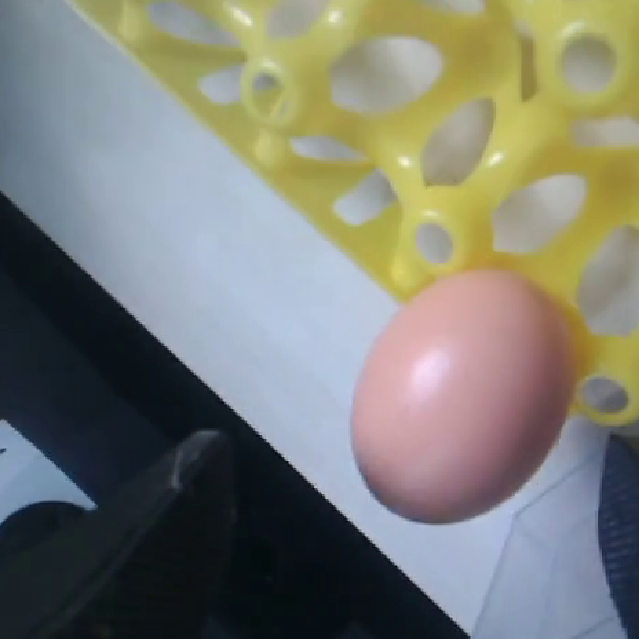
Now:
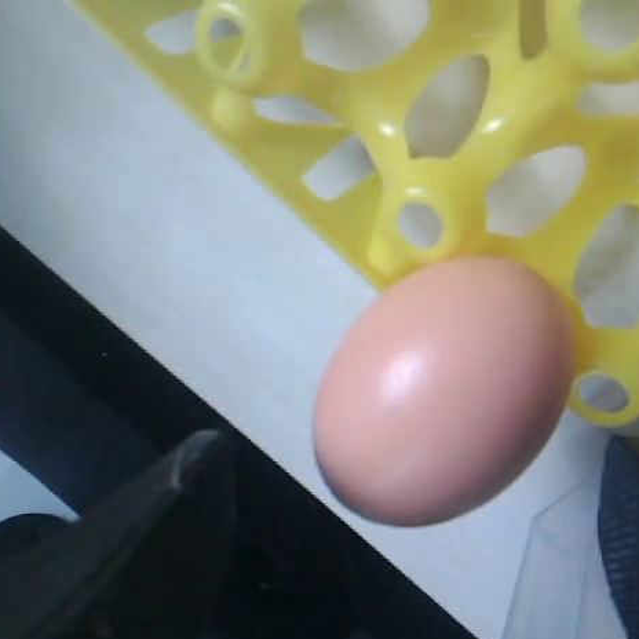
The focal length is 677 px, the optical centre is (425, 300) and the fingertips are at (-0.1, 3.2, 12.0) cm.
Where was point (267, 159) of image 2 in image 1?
[301, 190]
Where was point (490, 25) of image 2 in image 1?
[496, 73]
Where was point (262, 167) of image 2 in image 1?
[296, 197]
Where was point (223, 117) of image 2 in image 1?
[264, 156]
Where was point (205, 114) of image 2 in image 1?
[248, 154]
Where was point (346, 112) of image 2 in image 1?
[369, 148]
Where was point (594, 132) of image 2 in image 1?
[590, 162]
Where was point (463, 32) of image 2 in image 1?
[472, 80]
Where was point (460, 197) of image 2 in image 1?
[468, 218]
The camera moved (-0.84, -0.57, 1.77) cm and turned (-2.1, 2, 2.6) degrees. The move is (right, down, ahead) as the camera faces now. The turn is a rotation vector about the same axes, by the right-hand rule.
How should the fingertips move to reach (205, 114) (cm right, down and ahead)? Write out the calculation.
In image 1: (248, 154)
Lens distortion: too large to triangulate
Estimated depth ~ 13.0 cm
Right of the camera = (x - centre x) * depth / focal length = (205 - 425) * 13.0 / 677 = -4.2 cm
Down from the camera = (y - centre y) * depth / focal length = (114 - 300) * 13.0 / 677 = -3.6 cm
From the fingertips = (right, down, depth) - fingertips = (-4.2, -3.6, 13.0) - (-0.1, 3.2, 12.0) = (-4.1, -6.8, 1.0) cm
If I closed now, would that point be between the fingertips? no
